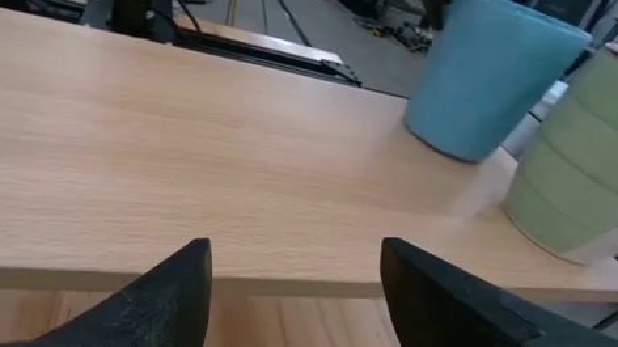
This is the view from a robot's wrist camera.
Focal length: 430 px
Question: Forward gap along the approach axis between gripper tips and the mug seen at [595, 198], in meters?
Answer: The mug seen at [595, 198] is 0.100 m ahead.

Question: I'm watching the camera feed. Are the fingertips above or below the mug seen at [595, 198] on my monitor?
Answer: The fingertips appear below the mug seen at [595, 198] in the photo.

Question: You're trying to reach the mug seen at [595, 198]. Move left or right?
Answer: Confirmed: right.

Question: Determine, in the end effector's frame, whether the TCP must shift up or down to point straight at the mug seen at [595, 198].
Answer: Shift down.

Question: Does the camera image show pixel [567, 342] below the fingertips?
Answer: Yes.

